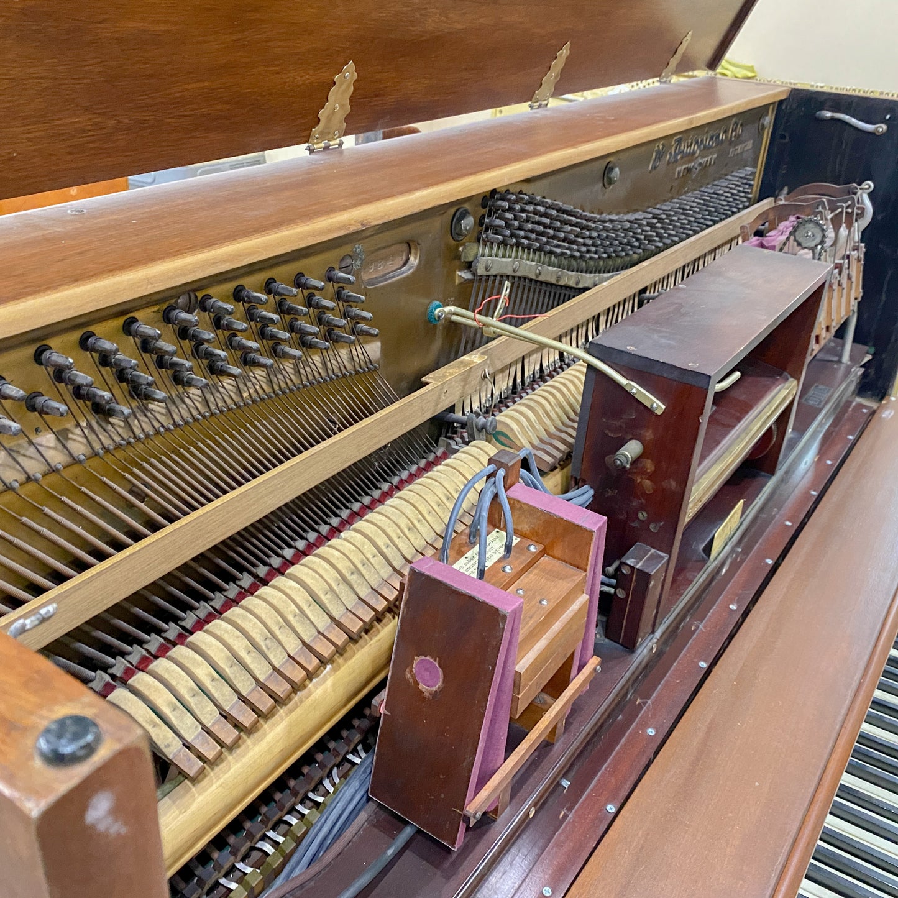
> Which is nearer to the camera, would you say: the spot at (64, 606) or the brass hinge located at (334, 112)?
spot at (64, 606)
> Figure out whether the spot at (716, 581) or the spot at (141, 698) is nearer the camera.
spot at (141, 698)
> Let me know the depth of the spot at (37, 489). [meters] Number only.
0.840
